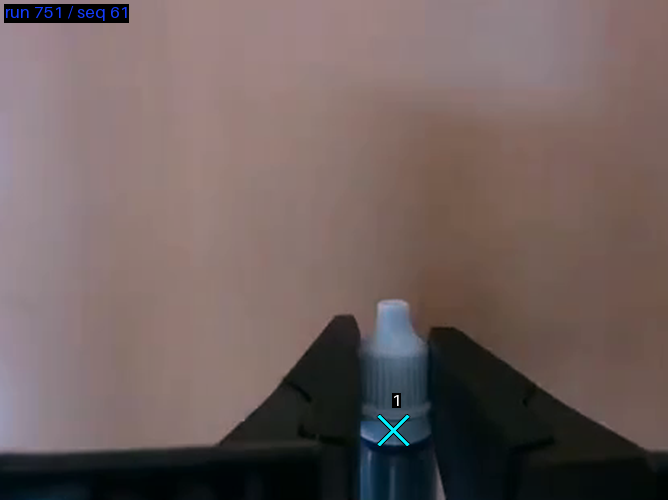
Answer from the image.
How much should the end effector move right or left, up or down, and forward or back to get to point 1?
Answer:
left by 0.3 cm, down by 0.2 cm, back by 2.6 cm
